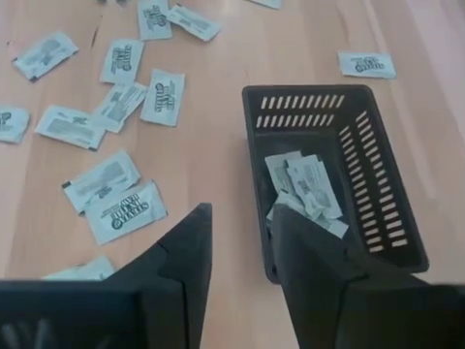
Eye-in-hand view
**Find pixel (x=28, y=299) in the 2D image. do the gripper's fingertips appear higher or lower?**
The gripper's fingertips are higher in the 2D image.

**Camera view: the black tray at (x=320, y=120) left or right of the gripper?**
Easy: right.

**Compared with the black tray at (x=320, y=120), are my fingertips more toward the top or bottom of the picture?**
The fingertips are nearer the bottom of the picture than the black tray at (x=320, y=120).

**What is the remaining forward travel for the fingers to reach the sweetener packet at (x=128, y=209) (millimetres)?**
Close to 144 mm.

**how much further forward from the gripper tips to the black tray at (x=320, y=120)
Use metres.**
It's 0.202 m.

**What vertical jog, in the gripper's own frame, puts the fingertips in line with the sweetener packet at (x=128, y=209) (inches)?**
The gripper should go 2.6 in down.

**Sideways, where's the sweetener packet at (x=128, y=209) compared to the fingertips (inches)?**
That's 3.2 in to the left.

